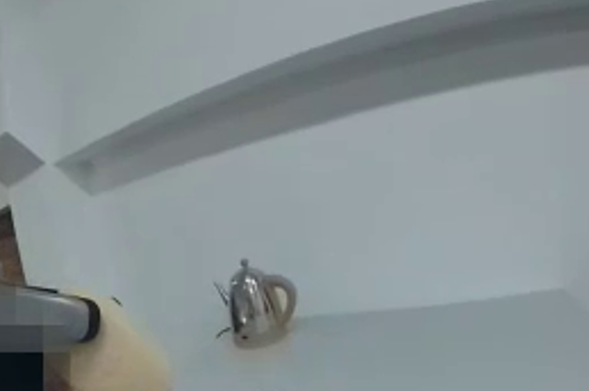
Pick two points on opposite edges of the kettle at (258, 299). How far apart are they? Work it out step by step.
Real size ≈ 16.9 cm
Endpoints: (230, 309), (293, 289)
Apparent size = √((293 − 230)² + (309 − 289)²) = 66 px
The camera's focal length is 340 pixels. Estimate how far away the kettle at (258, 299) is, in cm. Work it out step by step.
Depth = focal length × real size ÷ apparent size = 340 × 16.9 ÷ 66 = 87.1 cm
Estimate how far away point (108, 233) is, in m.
1.24
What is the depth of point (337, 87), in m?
0.84
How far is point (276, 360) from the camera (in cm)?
74.3
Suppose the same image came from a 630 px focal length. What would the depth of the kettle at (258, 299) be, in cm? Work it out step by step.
Depth = focal length × real size ÷ apparent size = 630 × 16.9 ÷ 66 = 161.3 cm
